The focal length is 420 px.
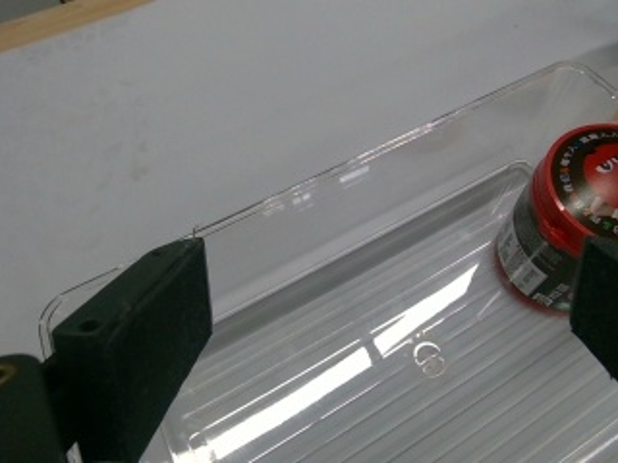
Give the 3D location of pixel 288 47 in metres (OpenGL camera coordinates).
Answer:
(-0.015, 0.146, -0.335)

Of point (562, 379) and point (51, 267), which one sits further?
point (51, 267)

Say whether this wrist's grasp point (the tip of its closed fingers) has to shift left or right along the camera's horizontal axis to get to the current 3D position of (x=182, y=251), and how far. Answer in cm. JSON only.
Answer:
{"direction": "left", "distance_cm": 4.6}

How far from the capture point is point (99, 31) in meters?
0.365

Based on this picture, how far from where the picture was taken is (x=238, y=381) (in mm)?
211

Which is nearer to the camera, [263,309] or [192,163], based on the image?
[263,309]

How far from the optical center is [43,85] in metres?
0.337

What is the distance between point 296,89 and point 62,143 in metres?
0.167

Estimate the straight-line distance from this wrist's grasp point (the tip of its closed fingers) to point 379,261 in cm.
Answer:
12.4

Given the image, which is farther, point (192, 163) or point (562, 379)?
point (192, 163)

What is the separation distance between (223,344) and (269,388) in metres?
0.034

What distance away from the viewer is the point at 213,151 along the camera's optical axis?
0.945ft

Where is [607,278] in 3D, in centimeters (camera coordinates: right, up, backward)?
(5.1, -0.8, -6.6)

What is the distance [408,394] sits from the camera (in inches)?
7.78

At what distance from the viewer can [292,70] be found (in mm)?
321

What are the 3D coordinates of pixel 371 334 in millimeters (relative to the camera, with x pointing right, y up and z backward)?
(33, -53, -214)

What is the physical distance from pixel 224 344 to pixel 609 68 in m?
0.330

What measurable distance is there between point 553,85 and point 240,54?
0.757ft

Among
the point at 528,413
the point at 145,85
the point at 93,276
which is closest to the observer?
the point at 528,413

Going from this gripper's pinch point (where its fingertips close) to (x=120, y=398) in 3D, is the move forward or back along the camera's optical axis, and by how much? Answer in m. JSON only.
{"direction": "back", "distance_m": 0.044}

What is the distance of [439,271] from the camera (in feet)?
0.745

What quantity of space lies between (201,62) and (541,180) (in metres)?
0.270

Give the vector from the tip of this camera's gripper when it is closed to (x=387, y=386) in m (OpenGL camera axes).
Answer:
(0.018, -0.068, -0.089)

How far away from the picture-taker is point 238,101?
31.0cm

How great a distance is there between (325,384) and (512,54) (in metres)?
0.278

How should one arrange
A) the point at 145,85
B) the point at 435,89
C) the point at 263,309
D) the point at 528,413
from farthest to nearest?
the point at 145,85 → the point at 435,89 → the point at 263,309 → the point at 528,413

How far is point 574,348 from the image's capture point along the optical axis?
19.8cm
